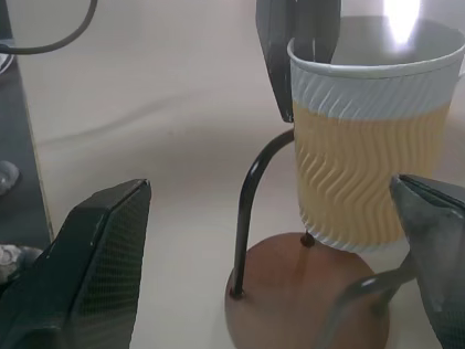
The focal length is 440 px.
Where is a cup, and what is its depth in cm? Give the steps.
Pixel: (371, 110)
Opposite edges: (295, 138), (443, 128)
Size in the image = √((443 − 295)² + (138 − 128)²) = 148 px
Real size ≈ 5.9 cm
Depth = focal length × real size ÷ size in the image = 440 × 5.9 ÷ 148 = 17.5 cm
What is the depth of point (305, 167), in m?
0.192
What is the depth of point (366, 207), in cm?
18.5
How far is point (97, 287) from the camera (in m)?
0.066
